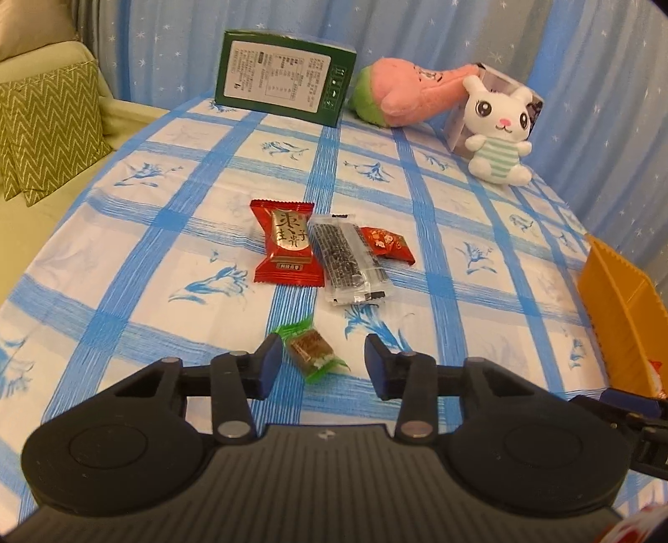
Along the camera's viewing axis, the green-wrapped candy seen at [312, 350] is 18 cm out.
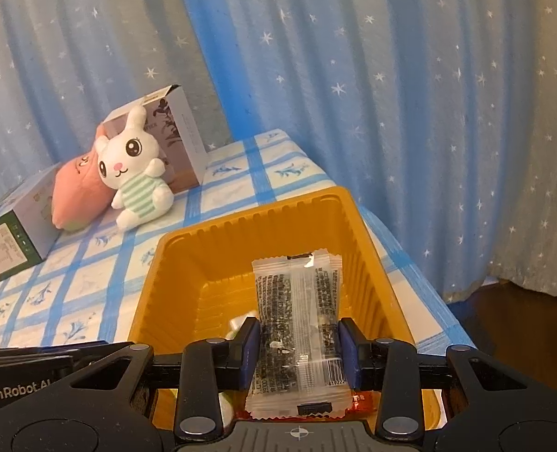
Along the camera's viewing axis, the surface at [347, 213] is 33 cm out.
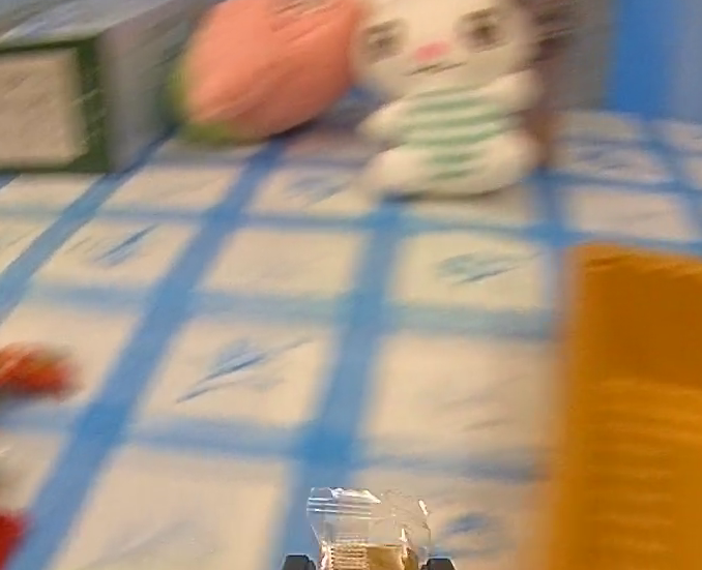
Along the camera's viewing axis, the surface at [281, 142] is 69 cm out.
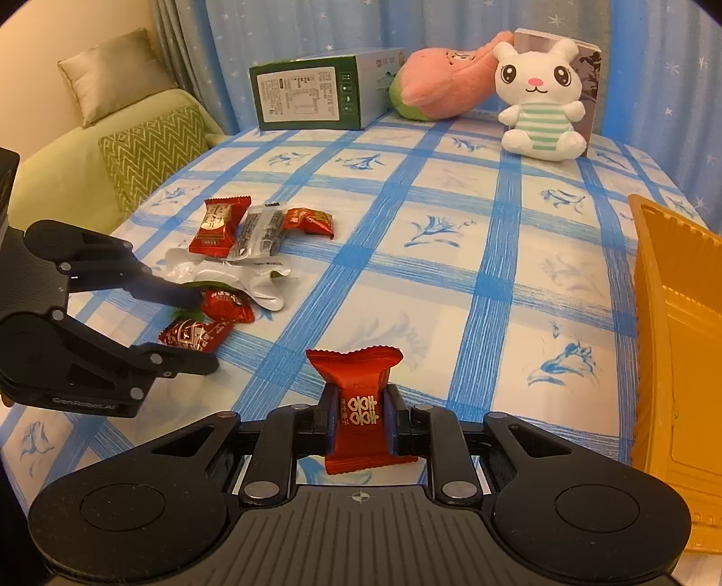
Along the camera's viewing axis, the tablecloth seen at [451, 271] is 26 cm out.
